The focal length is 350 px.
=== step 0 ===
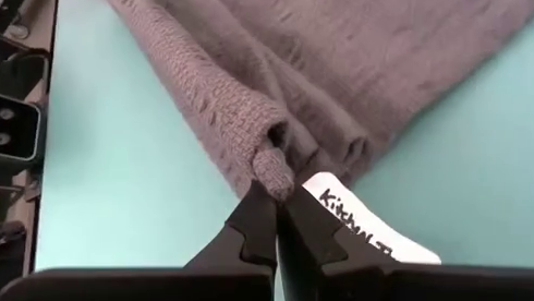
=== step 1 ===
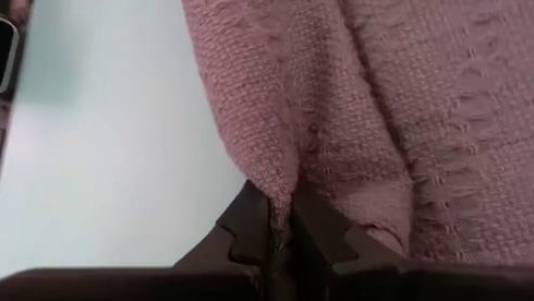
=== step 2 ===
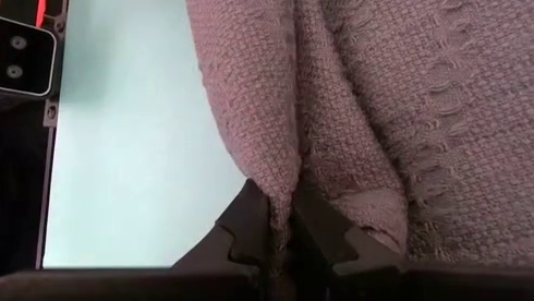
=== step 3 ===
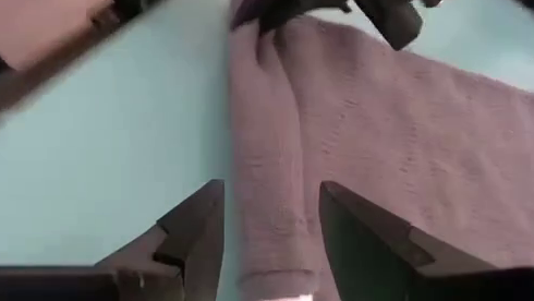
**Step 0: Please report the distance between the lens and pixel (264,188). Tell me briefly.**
Close to 9.7 centimetres.

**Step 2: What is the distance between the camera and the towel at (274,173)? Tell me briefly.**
Around 9.8 centimetres.

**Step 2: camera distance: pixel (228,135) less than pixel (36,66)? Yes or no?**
Yes

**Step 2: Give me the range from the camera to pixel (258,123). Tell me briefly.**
Roughly 10.1 centimetres from the viewpoint.

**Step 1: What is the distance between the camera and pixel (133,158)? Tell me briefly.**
Somewhere near 13.2 centimetres.

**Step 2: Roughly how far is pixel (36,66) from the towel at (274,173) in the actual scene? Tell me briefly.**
Around 18.3 centimetres.

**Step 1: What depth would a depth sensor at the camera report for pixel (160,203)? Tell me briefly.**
Looks like 12.6 centimetres.

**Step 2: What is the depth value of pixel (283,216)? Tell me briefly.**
Around 9.4 centimetres.

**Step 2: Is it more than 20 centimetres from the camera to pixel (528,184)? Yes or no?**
No

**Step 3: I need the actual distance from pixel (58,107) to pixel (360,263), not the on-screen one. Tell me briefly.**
Around 18.3 centimetres, point to point.

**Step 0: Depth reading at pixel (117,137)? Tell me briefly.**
It's about 18.9 centimetres away.

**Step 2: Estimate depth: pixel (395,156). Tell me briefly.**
I'd estimate 12.5 centimetres.

